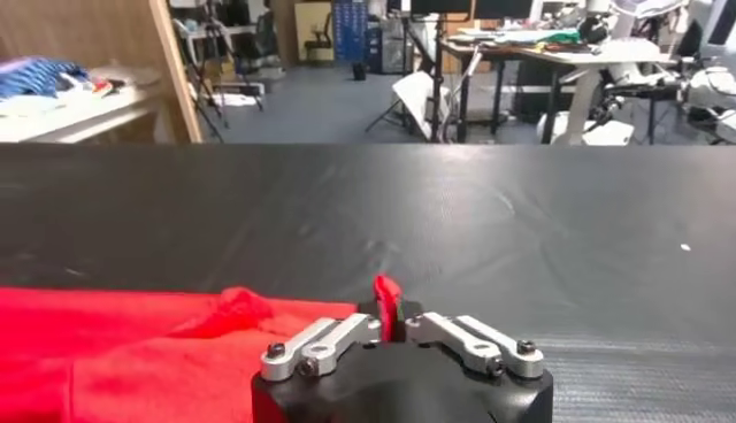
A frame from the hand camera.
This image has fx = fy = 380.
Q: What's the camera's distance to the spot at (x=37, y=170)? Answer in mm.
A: Estimated at 461 millimeters.
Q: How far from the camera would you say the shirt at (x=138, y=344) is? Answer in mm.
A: The shirt at (x=138, y=344) sits about 193 millimeters away.
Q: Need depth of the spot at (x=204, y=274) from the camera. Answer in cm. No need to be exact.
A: Approximately 27 centimeters.
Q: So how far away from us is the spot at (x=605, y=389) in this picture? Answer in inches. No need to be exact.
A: 7 inches.
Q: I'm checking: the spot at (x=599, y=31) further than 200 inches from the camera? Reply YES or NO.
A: NO.
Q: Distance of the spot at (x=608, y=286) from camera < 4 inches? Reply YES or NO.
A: NO.
